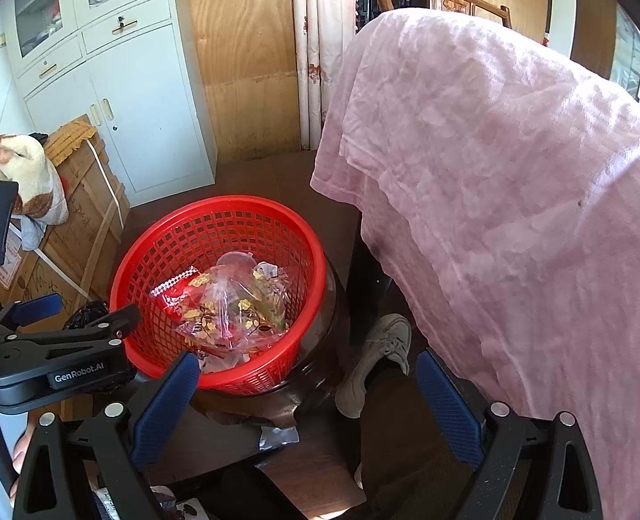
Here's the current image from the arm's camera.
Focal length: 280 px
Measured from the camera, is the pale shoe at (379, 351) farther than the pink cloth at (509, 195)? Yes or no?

Yes

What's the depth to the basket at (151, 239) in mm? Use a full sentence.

The basket at (151, 239) sits 261 mm from the camera.

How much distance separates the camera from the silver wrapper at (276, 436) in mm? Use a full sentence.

The image puts the silver wrapper at (276, 436) at a depth of 568 mm.

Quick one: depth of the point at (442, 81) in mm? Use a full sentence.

The depth of the point at (442, 81) is 137 mm.

